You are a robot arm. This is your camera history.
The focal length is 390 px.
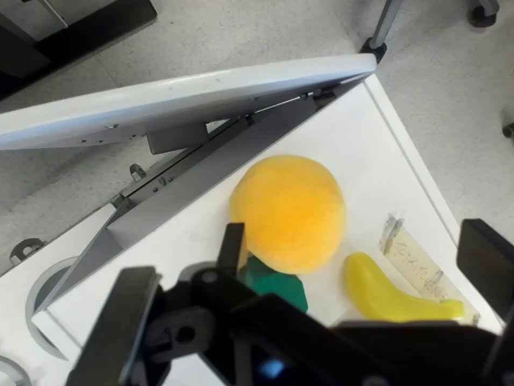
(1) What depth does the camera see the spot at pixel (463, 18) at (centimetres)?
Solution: That's 117.3 cm.
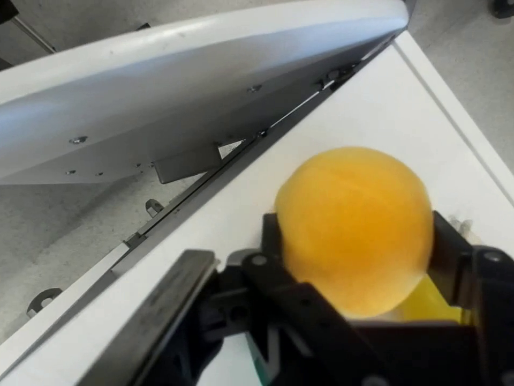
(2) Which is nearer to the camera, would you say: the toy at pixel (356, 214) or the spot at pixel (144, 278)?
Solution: the toy at pixel (356, 214)
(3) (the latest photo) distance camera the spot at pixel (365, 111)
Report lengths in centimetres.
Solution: Estimated at 19.3 cm.
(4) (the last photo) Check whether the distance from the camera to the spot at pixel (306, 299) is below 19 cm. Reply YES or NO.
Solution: YES.
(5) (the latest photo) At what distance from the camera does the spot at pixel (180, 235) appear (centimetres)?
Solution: Close to 18.2 cm.
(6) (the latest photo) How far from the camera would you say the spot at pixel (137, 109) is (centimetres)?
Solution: 18.9 cm.
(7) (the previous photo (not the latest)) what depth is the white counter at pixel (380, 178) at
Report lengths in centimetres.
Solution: Its depth is about 27.0 cm.
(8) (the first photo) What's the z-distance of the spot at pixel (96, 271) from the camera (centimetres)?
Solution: Roughly 24.1 cm from the viewpoint.
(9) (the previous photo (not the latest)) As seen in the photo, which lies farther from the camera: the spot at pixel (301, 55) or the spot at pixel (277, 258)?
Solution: The spot at pixel (301, 55), I'd say.
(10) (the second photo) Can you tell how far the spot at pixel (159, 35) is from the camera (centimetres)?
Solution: It's about 12.8 cm away.
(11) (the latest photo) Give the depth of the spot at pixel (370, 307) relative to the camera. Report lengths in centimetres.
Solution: Approximately 14.5 cm.
